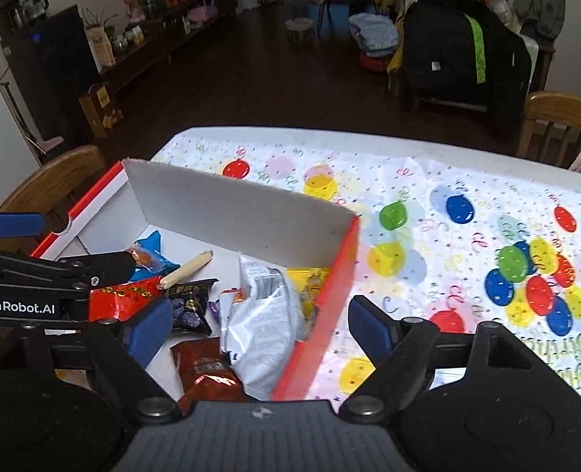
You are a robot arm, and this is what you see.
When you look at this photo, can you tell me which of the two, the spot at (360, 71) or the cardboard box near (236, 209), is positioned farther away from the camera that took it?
The spot at (360, 71)
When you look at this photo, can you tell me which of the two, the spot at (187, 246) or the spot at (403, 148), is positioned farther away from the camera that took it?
The spot at (403, 148)
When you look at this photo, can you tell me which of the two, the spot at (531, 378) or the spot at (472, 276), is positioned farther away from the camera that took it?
The spot at (472, 276)
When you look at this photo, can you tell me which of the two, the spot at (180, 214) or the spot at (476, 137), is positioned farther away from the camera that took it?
The spot at (476, 137)
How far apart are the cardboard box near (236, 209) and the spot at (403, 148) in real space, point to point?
0.299 m
